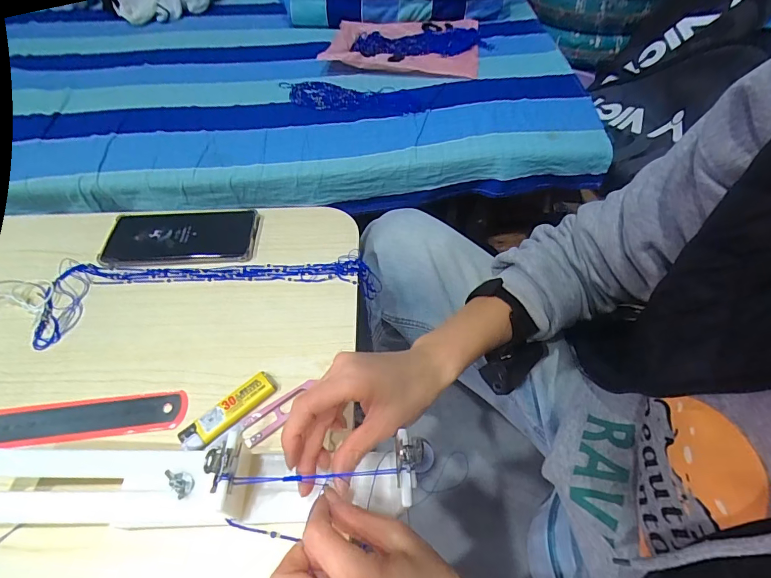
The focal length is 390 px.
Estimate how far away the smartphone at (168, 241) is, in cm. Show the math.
Edges: (106, 241), (256, 235)
Physical size across the view ~ 17.4 cm
Size in pixels = sqrt((256 - 106)**2 + (241 - 235)**2) = 150 px
Depth = focal length * physical size / size in pixels = 390 * 17.4 / 150 = 45.2 cm
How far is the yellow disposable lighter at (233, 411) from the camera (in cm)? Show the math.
Edges: (181, 448), (272, 377)
Physical size across the view ~ 9.7 cm
Size in pixels = sqrt((272 - 181)**2 + (448 - 377)**2) = 115 px
Depth = focal length * physical size / size in pixels = 390 * 9.7 / 115 = 32.9 cm
